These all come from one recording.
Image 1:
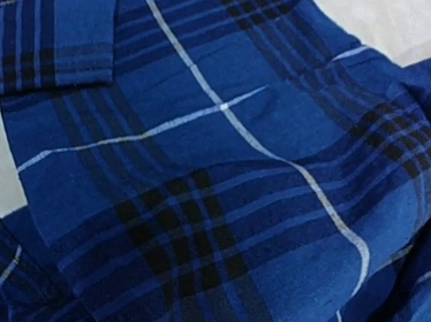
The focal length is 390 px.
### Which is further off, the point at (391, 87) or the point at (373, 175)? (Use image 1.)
The farther one is the point at (391, 87).

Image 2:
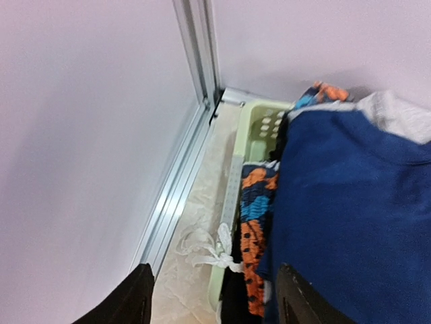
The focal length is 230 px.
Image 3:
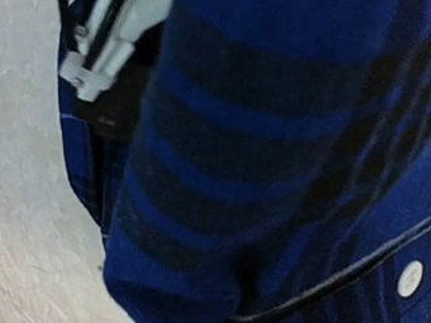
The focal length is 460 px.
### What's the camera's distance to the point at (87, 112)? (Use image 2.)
The depth is 149 mm.

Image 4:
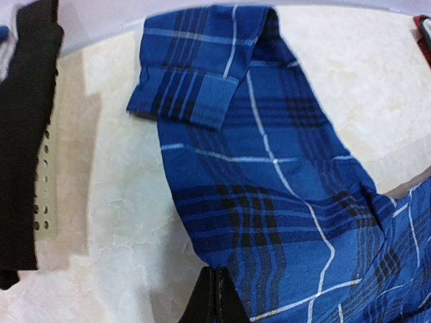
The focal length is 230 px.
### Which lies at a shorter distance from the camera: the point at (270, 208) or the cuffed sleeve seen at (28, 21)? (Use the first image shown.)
The point at (270, 208) is nearer.

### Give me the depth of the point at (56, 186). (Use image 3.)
Maybe 357 mm.

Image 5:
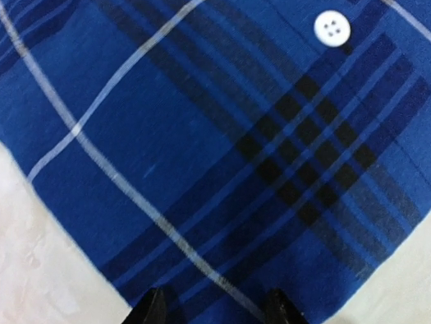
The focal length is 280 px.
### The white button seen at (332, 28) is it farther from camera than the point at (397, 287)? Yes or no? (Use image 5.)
no

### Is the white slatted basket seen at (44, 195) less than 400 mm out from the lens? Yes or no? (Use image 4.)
yes

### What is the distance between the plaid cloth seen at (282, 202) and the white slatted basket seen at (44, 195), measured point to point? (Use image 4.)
It's about 217 mm.

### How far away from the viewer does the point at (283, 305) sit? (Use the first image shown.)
About 118 mm.

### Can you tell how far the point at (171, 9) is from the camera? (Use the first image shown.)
I'd say 201 mm.

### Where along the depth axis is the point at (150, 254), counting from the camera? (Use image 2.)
It's roughly 267 mm from the lens.

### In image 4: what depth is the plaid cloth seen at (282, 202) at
That's 181 mm.

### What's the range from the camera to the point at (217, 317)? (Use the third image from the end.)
Somewhere near 82 mm.

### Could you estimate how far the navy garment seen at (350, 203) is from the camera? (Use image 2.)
Approximately 141 mm.

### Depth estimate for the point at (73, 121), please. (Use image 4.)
215 mm, roughly.

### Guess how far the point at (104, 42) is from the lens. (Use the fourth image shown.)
Estimated at 237 mm.

